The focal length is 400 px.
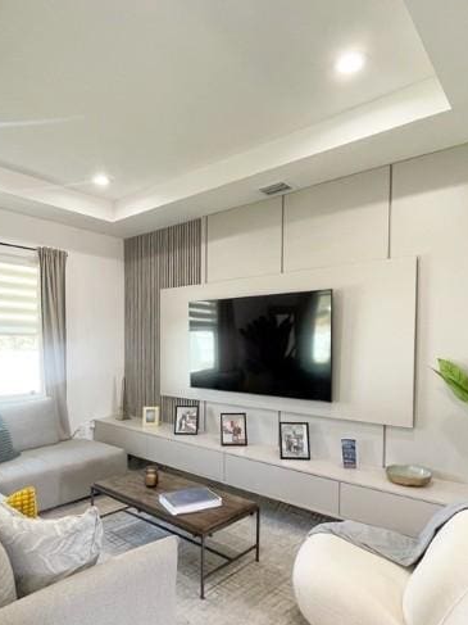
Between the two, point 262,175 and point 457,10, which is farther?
point 262,175

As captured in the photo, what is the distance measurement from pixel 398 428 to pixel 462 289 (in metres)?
1.02

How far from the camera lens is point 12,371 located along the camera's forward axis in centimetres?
381

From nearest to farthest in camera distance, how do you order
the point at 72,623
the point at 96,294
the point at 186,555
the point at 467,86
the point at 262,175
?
1. the point at 72,623
2. the point at 467,86
3. the point at 186,555
4. the point at 262,175
5. the point at 96,294

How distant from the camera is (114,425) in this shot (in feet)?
13.9

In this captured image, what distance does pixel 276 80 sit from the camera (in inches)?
95.6

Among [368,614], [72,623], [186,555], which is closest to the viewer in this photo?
[72,623]

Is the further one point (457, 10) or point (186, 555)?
point (186, 555)

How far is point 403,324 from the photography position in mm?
2893

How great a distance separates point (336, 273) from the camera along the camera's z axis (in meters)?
3.23

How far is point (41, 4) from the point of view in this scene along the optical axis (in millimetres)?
1872

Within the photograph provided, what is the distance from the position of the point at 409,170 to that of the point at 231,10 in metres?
1.65

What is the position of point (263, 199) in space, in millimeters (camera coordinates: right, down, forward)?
(241, -963, 3716)

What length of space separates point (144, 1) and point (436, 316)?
2.40 meters

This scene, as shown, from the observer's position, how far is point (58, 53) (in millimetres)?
2169

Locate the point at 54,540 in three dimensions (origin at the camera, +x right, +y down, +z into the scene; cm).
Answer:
(-60, 77, 122)

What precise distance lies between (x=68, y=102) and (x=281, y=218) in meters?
1.83

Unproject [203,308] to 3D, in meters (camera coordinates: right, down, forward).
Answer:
(-0.32, -0.01, 3.97)

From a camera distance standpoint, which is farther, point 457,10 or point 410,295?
point 410,295

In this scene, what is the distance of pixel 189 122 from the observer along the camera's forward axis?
112 inches

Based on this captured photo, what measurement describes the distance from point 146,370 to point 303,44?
11.1 ft

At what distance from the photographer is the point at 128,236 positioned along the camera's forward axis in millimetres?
4808

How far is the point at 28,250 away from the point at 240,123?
2462mm
